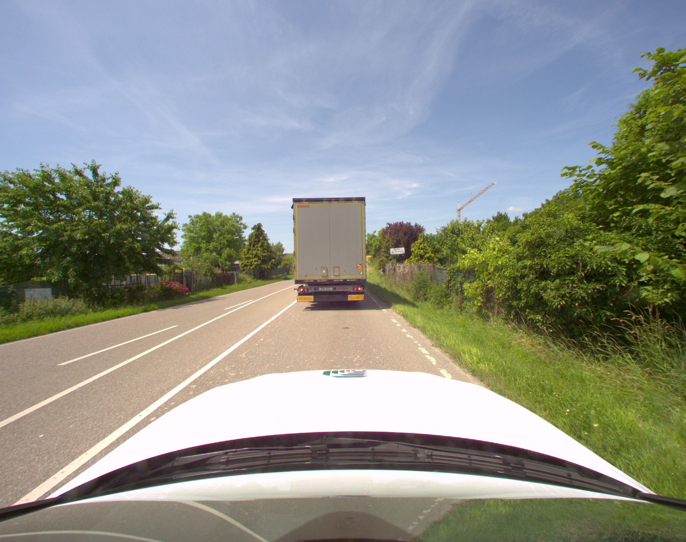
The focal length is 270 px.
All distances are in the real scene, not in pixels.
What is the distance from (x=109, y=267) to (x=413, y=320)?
13767 millimetres

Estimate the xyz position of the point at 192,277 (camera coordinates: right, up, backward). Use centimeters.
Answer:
(-1164, -51, -2082)

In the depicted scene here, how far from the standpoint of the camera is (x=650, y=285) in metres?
3.59

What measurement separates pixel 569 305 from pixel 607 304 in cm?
47

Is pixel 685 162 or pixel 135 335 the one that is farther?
pixel 135 335

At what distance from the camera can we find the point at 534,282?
4.58m

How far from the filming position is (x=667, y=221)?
297cm

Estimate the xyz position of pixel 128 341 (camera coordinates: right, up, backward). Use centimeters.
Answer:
(-471, -152, -593)

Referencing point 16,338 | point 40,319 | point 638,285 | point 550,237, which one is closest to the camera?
point 638,285

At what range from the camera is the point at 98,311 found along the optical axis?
10.8 meters

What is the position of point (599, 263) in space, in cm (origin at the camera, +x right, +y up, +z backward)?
(359, 10, -381)

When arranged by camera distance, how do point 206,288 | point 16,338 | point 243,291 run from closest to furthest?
1. point 16,338
2. point 243,291
3. point 206,288

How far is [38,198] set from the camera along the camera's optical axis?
1106 cm

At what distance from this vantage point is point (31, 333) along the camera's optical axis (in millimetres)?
7360

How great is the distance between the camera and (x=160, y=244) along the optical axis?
15.6m

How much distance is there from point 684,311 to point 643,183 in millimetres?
1775

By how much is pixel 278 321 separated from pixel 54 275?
10076 millimetres

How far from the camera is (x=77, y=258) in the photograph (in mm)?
11740

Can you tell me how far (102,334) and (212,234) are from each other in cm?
4542

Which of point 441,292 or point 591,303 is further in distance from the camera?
point 441,292

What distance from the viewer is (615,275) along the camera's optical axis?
3.75 m

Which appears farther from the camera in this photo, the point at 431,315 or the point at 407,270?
the point at 407,270

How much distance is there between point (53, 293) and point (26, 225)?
4.04 metres
